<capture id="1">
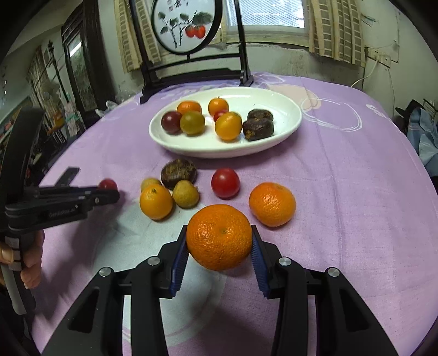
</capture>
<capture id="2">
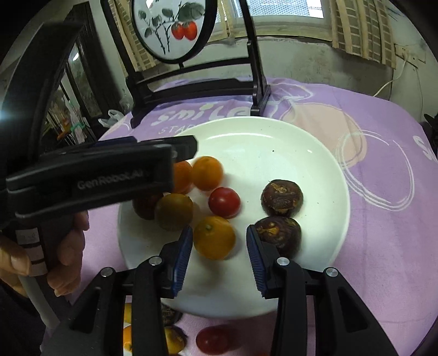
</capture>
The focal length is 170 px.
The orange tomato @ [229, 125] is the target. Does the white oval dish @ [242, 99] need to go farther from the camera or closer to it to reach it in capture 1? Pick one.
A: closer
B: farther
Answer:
A: closer
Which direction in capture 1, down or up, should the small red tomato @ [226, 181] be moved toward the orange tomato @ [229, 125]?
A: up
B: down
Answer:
A: up
